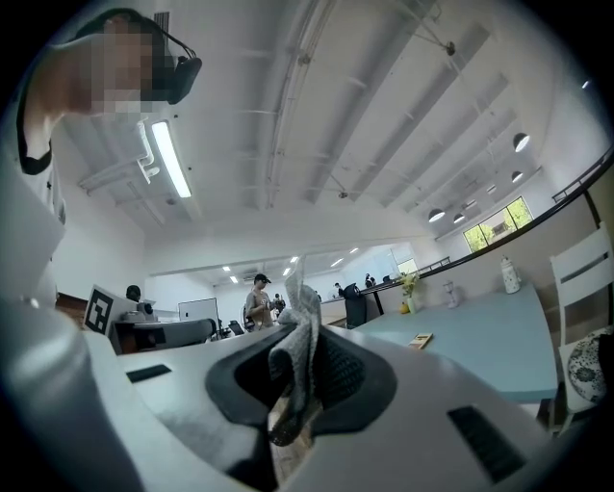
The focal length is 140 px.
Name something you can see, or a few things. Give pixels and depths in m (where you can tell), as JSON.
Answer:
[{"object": "table", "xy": [480, 331]}, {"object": "cloth", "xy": [305, 309], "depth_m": 0.089}, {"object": "calculator", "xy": [421, 340], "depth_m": 0.446}]

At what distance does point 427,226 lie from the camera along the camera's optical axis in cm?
498.9

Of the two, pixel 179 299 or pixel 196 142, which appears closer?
pixel 196 142

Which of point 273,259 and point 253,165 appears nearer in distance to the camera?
point 253,165

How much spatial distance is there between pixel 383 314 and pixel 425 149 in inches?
166.81

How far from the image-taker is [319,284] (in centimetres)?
481.0

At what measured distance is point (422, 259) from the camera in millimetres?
4381

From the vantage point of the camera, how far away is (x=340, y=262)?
520.3 cm

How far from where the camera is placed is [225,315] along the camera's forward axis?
493.8 centimetres

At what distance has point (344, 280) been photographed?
16.546 feet

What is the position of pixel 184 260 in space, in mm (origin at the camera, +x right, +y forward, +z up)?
(-2442, 2391, -270)

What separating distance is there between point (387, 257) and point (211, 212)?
19.272ft

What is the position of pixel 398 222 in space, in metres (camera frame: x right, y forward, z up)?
(3.153, 4.484, 0.812)

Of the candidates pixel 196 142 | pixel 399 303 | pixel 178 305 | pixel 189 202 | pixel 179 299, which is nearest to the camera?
pixel 399 303

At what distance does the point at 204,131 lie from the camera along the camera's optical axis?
1554mm

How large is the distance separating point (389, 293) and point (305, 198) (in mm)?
3082

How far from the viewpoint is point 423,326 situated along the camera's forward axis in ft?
1.925

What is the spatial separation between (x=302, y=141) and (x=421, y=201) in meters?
4.552
